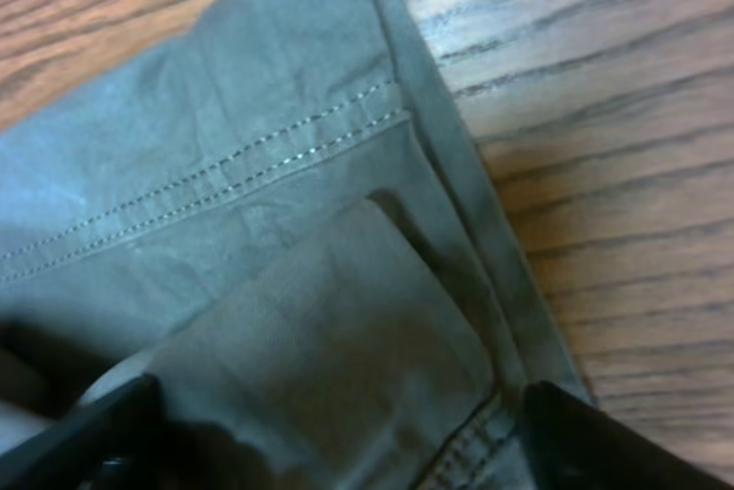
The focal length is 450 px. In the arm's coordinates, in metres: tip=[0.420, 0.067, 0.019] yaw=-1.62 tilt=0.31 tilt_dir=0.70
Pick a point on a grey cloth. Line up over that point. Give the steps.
Grey cloth: at (225, 229)
Spot straight below the gripper: (343, 392)
Error right in the picture ≈ -0.037 m
Error up in the picture ≈ 0.032 m
Picture right, in the arm's axes = (cos(yaw), sin(yaw)) = (cos(-1.62), sin(-1.62)) = (-0.049, -0.999)
Picture up, in the arm's axes = (-sin(yaw), cos(yaw)) = (0.999, -0.049)
Move = error right × picture right + error up × picture up = -0.037 × (-0.049, -0.999) + 0.032 × (0.999, -0.049) = (0.034, 0.035) m
Target = tip + move = (0.420, 0.067) + (0.034, 0.035) = (0.454, 0.102) m
Distance to move = √(0.034² + 0.035²) = 0.049 m
Lined up already (within 0.02 m)? 0.049 ≥ 0.02, so no
